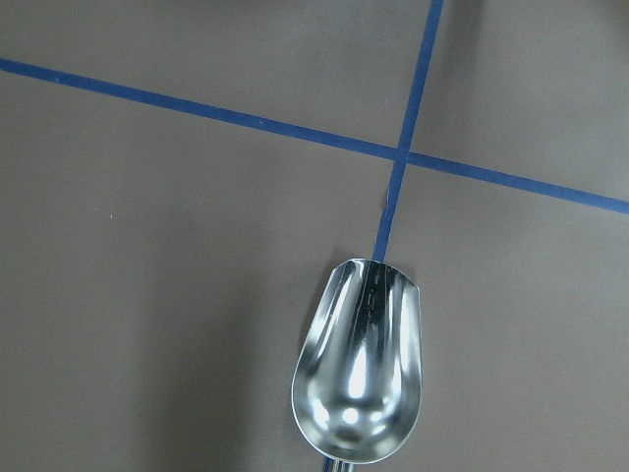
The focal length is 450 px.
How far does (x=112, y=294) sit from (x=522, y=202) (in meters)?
0.35

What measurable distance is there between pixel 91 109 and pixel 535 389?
432 millimetres

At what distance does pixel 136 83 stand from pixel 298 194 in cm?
16.0

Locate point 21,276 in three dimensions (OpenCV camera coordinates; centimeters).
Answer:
(-23.9, 3.4, 36.8)

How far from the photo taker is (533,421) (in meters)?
0.38

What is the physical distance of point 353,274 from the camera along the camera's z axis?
1.191 ft

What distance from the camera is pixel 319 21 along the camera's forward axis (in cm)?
37.4

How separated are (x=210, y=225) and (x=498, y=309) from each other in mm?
248

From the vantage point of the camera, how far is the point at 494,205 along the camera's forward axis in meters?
0.38

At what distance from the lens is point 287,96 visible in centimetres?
37.3

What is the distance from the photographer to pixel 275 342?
37.3 cm

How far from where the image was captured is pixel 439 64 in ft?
1.24

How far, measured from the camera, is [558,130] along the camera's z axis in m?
0.38

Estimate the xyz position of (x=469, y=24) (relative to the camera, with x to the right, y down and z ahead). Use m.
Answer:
(0.128, -0.175, 0.377)

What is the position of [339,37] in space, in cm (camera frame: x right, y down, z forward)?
(2.0, -16.2, 37.4)

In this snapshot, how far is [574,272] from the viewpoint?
14.94 inches

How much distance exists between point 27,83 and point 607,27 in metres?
0.48

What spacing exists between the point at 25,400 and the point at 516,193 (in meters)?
0.44
